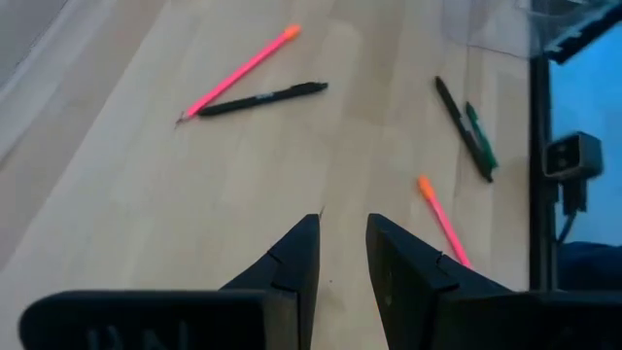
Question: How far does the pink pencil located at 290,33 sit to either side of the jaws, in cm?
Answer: 4.0 centimeters left, roughly.

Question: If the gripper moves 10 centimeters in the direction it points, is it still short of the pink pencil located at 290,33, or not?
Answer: yep

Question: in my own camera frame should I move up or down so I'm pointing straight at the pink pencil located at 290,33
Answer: The gripper should go up.

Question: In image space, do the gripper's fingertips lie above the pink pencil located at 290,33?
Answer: Nope.

